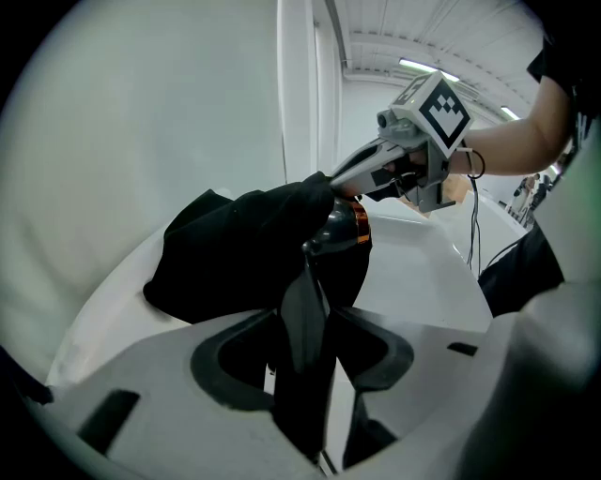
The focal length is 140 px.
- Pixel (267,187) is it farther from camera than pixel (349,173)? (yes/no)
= Yes.
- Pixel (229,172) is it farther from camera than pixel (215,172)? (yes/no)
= Yes.
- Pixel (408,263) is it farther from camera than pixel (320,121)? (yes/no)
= No.
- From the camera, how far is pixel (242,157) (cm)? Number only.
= 56.5
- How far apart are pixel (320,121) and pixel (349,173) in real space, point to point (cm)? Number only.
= 190.4
